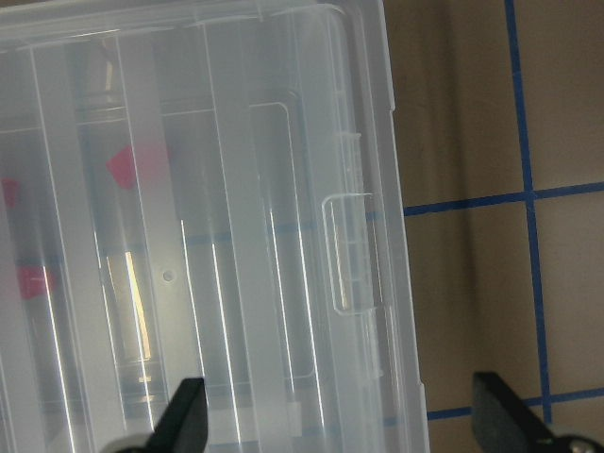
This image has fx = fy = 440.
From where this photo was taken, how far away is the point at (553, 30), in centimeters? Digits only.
47.9
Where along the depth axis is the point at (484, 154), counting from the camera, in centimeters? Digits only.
48.7
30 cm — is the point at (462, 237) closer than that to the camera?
no
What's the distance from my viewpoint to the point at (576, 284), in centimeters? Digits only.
49.8
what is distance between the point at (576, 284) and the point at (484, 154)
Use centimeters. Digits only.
18.4
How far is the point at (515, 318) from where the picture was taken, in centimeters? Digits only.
50.0
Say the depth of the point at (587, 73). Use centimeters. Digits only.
48.3
